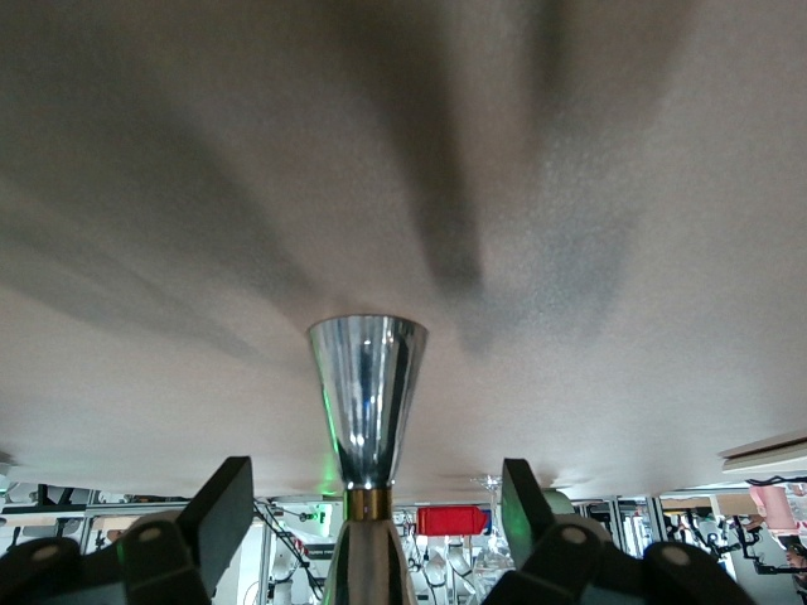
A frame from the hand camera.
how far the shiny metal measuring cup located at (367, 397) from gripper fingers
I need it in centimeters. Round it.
4
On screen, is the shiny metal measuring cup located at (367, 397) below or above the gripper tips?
above
